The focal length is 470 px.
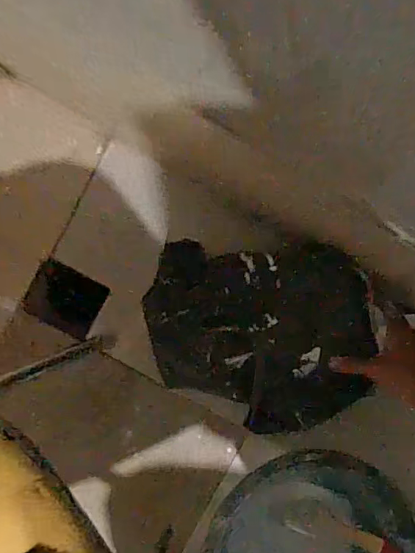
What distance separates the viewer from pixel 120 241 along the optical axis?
0.783 meters

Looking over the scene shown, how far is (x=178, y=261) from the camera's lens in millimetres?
693

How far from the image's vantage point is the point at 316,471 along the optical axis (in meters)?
0.562

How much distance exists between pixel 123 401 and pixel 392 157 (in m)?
0.551

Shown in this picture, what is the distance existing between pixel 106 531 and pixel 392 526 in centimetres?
49.1

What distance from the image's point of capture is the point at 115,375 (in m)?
0.788

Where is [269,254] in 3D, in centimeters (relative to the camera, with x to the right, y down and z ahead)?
(9.3, -1.9, 66.6)

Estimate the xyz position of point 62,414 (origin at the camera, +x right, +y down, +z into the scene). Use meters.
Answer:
(-0.210, 0.222, 0.736)

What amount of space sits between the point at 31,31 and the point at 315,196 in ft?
1.538

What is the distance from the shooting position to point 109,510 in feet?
2.507

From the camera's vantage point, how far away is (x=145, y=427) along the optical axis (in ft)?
2.669

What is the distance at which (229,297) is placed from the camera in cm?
67.0

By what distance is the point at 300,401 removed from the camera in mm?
601

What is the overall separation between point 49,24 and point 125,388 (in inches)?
21.27

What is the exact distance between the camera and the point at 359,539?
1.647 feet

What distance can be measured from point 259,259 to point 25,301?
0.378m

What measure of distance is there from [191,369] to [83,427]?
0.224 m

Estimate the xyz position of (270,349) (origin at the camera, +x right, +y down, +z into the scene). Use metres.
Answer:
(0.091, 0.107, 0.630)
